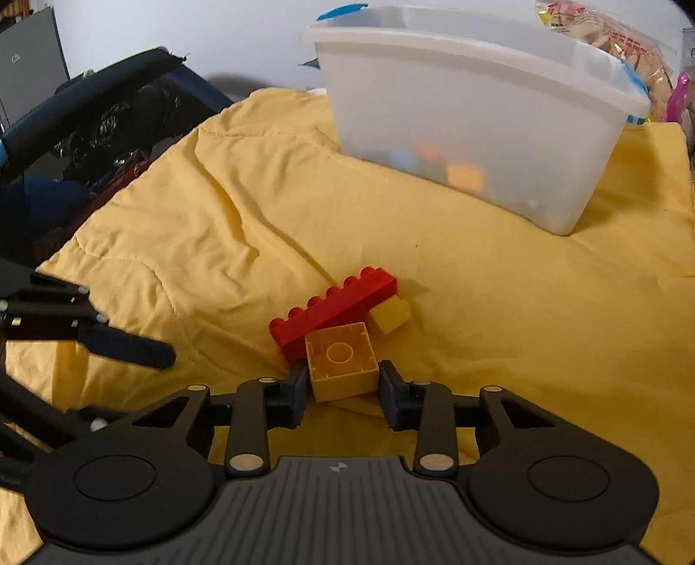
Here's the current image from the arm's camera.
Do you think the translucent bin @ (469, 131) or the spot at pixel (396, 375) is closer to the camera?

the spot at pixel (396, 375)

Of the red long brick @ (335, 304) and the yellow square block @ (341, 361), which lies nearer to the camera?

the yellow square block

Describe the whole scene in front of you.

A wrinkled yellow cloth covers the surface, and a few toy bricks in red and yellow sit close together between and beyond my black gripper jaws. Behind them is a translucent white bin with some colourful pieces showing through its side. A clear bag with tan contents is partly visible at the back right, and part of a black robotic hand shows on the left.

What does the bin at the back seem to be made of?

Translucent plastic

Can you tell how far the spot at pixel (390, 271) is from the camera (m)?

0.21 m

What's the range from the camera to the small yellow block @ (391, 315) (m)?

0.18 m

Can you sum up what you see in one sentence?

My gripper has its jaws around a yellow toy brick, with a red brick and another yellow piece just behind it on a yellow cloth, and a translucent bin further back.

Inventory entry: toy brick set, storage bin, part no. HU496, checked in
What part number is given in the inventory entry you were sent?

HU496

